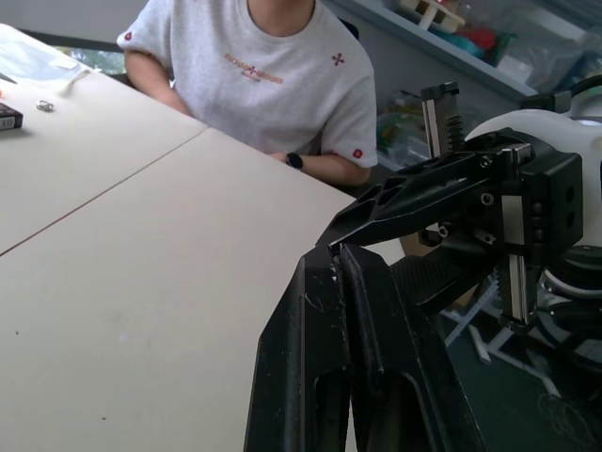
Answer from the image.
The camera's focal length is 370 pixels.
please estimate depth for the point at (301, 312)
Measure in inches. 2.6 inches.
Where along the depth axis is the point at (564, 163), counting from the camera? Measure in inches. 4.7 inches.
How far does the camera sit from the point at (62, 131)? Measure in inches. 16.1 inches.
